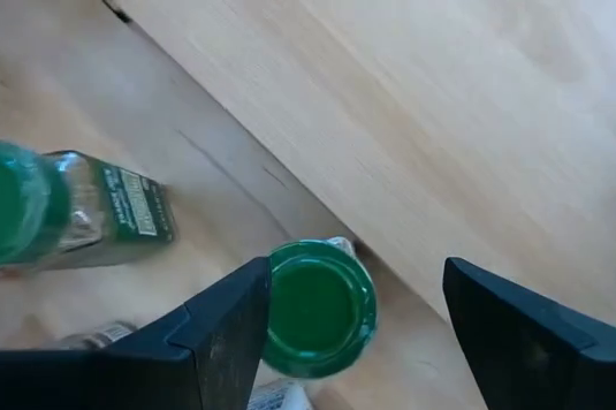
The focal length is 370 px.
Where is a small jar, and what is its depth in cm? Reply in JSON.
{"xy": [53, 211], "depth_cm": 13.0}
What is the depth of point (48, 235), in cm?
13.0
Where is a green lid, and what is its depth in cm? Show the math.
Location: (9, 191)
Edges: (9, 143), (9, 263)
Size in pixels = 263 - 143 = 120 px
Actual size ≈ 4.2 cm
Distance from the camera = focal length × actual size / size in pixels = 370 × 4.2 / 120 = 12.9 cm
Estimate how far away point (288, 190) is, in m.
0.23
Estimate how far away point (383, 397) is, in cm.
21.8
